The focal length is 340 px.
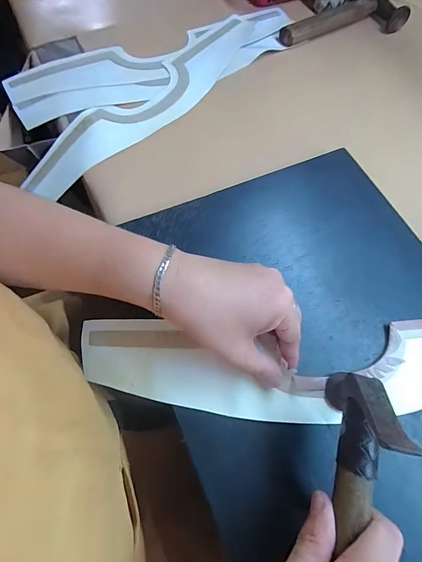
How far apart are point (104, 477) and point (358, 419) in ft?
0.590

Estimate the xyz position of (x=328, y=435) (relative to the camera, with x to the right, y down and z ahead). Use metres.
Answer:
(0.094, 0.123, 0.286)

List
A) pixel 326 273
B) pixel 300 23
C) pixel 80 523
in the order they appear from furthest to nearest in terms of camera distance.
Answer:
1. pixel 300 23
2. pixel 326 273
3. pixel 80 523

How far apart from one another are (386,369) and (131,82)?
455 mm

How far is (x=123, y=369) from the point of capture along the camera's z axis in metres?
0.301

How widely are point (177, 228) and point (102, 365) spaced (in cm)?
14.9

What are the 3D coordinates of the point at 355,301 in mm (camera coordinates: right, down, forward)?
(139, 19, 330)

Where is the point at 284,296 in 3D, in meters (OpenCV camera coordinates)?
(0.052, 0.010, 0.243)

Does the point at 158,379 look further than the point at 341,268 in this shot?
No

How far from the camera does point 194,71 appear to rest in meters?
0.448

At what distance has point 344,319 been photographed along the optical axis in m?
0.323

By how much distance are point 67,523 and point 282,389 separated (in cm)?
17.4

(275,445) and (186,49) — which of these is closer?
(275,445)

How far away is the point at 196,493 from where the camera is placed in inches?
14.06

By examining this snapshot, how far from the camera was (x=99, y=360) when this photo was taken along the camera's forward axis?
306 millimetres

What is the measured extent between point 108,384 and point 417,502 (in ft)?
0.855

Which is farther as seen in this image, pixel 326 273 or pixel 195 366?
pixel 326 273

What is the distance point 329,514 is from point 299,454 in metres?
0.057

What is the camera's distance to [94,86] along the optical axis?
42.6 cm

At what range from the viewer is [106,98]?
16.53 inches

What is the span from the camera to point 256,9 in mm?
507

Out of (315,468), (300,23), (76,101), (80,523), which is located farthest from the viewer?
(300,23)

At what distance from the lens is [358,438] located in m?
0.231
